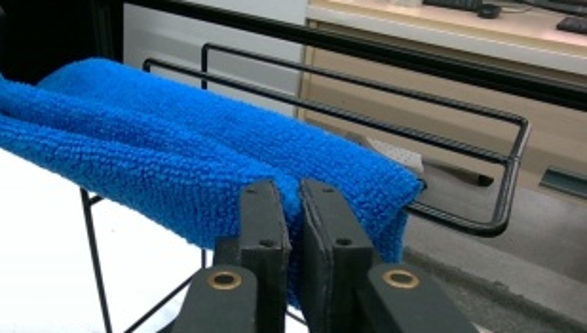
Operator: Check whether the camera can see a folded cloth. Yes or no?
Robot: yes
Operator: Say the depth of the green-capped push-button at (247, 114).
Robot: not in frame
